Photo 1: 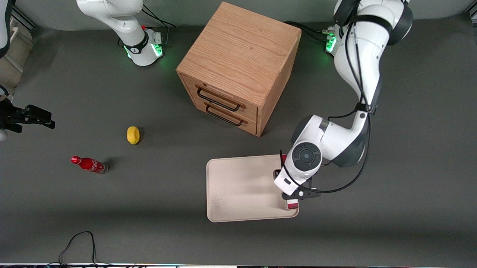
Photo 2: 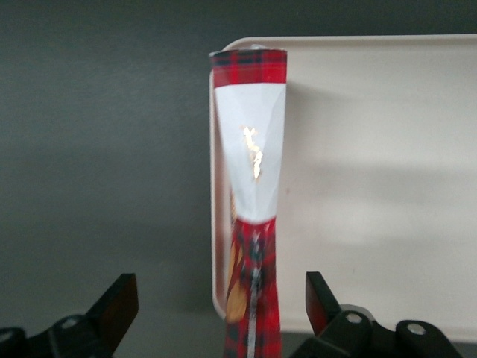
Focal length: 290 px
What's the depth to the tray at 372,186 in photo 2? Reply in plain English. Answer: 0.258 m from the camera.
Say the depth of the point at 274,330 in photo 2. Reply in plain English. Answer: Around 0.178 m.
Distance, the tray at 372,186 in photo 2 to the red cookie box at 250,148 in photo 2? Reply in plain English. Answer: About 0.154 m, straight-line.
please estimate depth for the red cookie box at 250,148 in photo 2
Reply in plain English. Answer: I'd estimate 0.154 m.
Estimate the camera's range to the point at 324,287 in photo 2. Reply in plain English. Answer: About 0.129 m from the camera.
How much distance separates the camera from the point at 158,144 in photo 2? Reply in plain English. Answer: 0.269 m.
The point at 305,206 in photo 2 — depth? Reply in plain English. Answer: 0.266 m, roughly.
